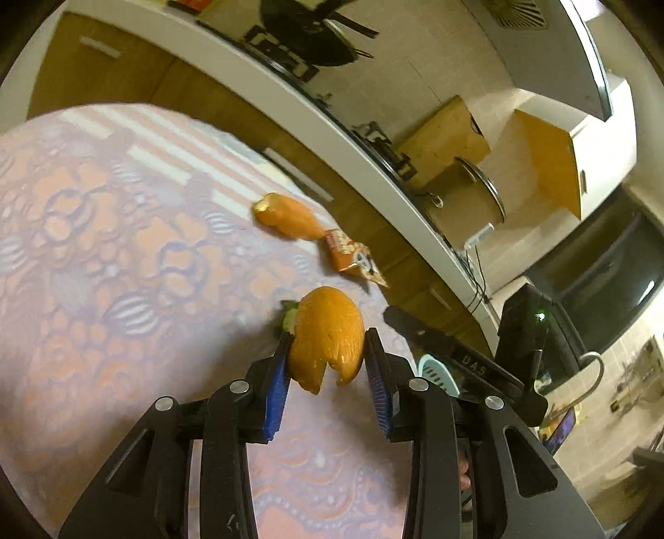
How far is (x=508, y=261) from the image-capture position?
112.0 centimetres

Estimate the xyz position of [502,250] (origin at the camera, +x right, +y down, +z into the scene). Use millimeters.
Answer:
(887, -133, 1104)

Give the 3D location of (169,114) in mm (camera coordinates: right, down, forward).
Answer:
(-191, -190, 210)

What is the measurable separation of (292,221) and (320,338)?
0.176 m

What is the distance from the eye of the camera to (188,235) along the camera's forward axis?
172mm

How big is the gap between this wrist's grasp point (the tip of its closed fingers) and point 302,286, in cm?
12.7

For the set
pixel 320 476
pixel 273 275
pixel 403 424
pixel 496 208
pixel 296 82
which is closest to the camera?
pixel 403 424

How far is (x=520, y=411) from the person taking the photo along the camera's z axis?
0.134 meters

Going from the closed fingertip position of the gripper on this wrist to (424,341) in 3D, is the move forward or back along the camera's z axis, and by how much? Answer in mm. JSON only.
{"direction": "forward", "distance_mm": 53}

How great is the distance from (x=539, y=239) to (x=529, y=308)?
1.309 m

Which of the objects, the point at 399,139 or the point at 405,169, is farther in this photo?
the point at 399,139

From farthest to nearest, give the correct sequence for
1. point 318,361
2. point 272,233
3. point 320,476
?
point 272,233
point 320,476
point 318,361

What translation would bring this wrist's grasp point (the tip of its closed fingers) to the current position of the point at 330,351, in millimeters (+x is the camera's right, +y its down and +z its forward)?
(0, -5, -32)

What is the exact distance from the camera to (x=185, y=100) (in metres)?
0.271

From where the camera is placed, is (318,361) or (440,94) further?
(440,94)

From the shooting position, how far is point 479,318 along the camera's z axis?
28.76 inches

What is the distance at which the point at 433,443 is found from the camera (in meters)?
0.050

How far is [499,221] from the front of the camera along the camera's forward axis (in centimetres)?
67.1

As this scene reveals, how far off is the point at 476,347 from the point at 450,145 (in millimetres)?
773

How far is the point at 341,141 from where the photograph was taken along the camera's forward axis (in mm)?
346

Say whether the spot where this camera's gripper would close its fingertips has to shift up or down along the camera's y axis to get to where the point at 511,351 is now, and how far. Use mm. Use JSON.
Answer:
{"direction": "down", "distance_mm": 27}

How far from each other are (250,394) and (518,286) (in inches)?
47.04

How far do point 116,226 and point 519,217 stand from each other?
5.049ft

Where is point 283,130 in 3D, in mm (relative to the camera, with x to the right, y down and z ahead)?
(-73, -217, 333)

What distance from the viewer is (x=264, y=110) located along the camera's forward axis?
0.301 meters

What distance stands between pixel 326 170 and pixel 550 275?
1490mm
